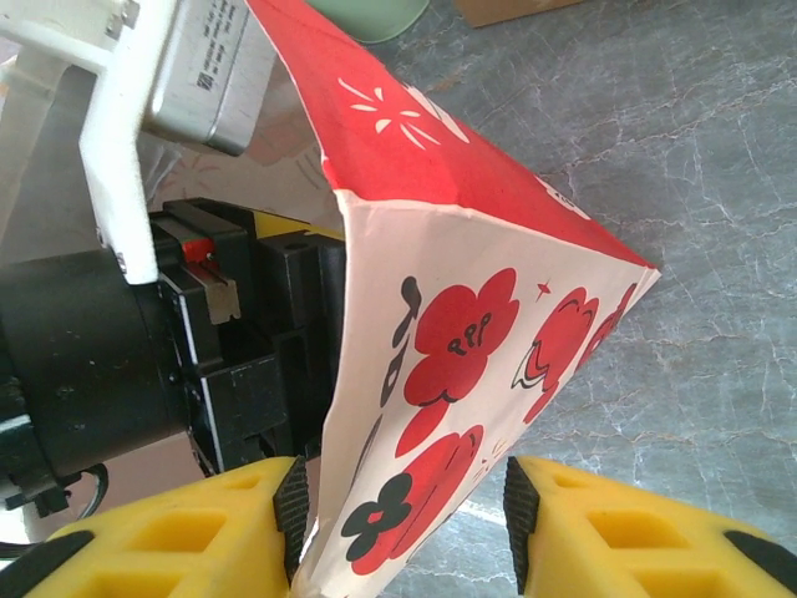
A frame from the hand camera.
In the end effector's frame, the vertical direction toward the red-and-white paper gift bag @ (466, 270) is up.
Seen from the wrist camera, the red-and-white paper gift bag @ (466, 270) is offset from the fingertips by 1.2 cm to the right.
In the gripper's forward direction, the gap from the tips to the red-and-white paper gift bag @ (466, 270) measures 2.2 cm.
